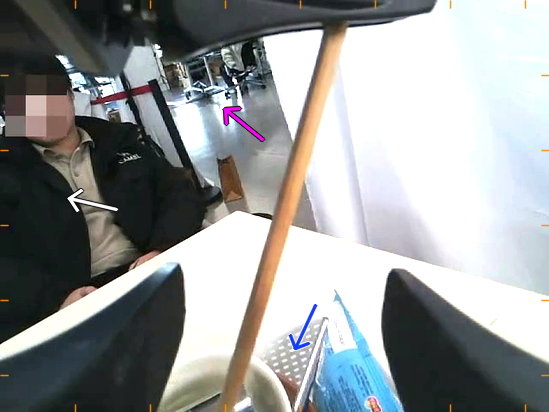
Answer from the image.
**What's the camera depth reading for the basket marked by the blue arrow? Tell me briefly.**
Depth: 42 cm.

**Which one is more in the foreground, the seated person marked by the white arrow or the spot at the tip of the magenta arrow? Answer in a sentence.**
The seated person marked by the white arrow is closer to the camera.

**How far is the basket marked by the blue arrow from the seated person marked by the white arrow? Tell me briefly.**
Roughly 78 cm.

